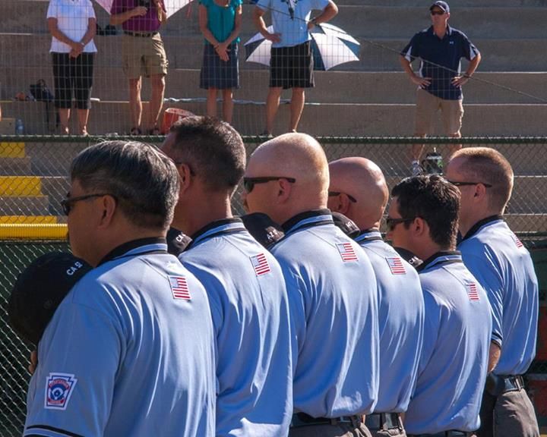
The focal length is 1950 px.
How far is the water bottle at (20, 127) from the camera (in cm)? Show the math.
Opposite edges: (20, 118), (20, 134)
True span ≈ 17.4 cm
Apparent span = 134 − 118 = 16 px
Depth = focal length × true span ÷ apparent span = 1950 × 17.4 ÷ 16 = 2120.6 cm
